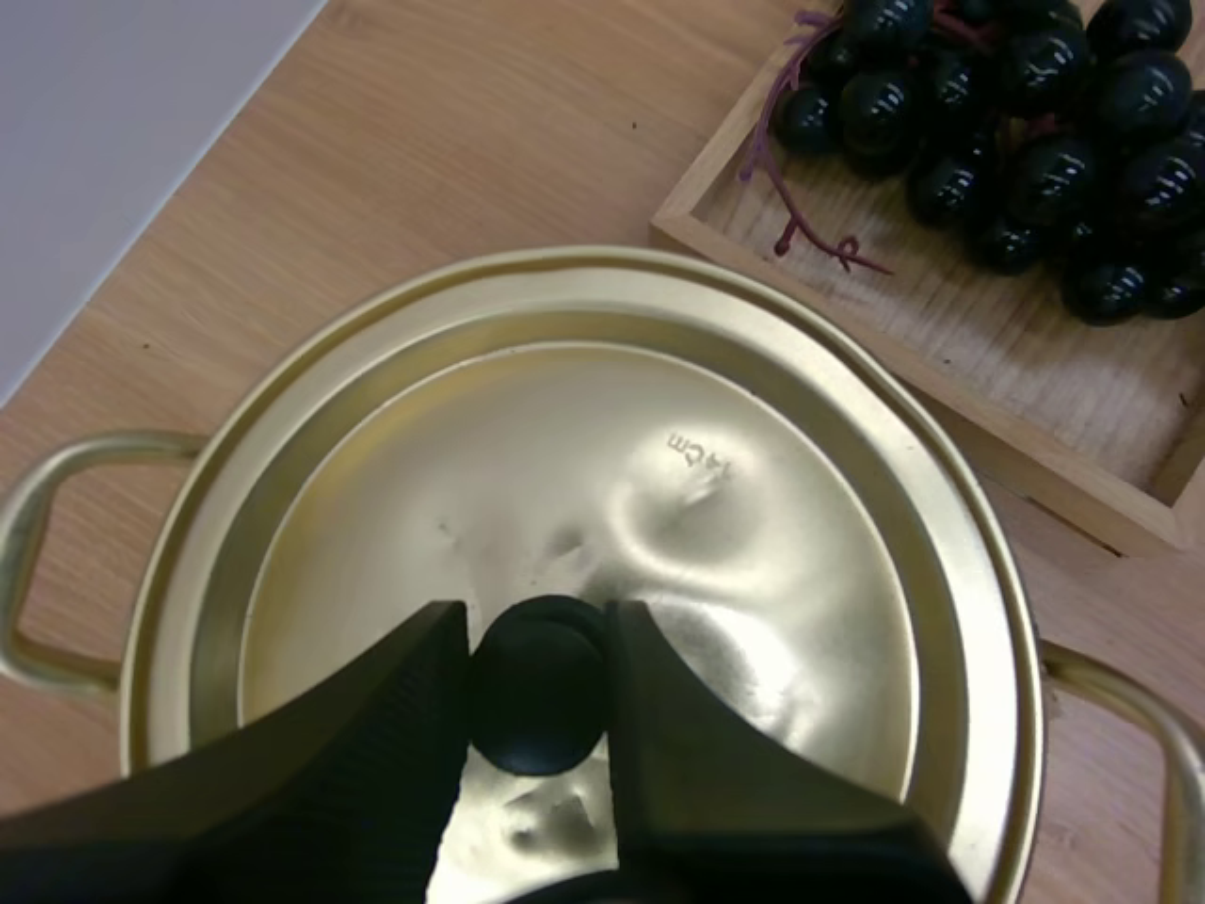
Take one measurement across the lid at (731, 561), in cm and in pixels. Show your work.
True span ≈ 16.1 cm
Edges: (190, 479), (1024, 606)
Apparent span = √((1024 − 190)² + (606 − 479)²) = 844 px
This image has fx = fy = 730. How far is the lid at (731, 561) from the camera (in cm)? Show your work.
Distance from the camera = focal length × true span ÷ apparent span = 730 × 16.1 ÷ 844 = 13.9 cm
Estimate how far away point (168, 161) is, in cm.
24.2
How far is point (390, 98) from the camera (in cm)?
24.3
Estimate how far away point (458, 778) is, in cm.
11.8
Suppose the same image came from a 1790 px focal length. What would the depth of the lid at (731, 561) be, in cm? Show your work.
Distance from the camera = focal length × true span ÷ apparent span = 1790 × 16.1 ÷ 844 = 34.1 cm
